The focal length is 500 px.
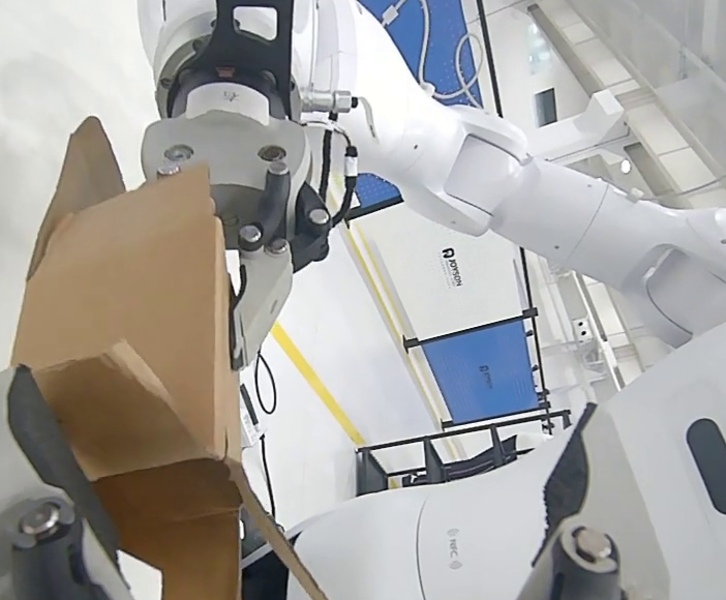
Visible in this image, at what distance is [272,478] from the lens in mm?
1724

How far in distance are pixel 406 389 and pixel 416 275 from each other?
35.45 inches

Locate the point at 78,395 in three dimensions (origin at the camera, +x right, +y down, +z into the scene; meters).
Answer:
(-0.066, 0.021, 0.108)

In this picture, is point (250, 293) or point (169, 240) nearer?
point (169, 240)

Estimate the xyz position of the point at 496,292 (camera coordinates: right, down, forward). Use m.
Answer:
(1.003, -0.051, 3.855)

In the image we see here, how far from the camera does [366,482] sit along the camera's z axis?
2501 millimetres

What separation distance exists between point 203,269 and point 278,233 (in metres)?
0.06

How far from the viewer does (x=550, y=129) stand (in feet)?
18.14

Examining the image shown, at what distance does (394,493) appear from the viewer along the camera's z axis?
21.60 inches

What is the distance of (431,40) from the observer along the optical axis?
2.90 m

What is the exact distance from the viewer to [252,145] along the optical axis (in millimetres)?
221

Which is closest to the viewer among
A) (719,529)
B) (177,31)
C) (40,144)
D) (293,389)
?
(177,31)

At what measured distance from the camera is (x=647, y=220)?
48.8 cm

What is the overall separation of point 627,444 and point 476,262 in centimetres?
345.3

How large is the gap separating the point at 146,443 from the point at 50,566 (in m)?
0.05

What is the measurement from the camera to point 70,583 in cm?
6.6

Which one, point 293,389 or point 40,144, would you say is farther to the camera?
point 293,389
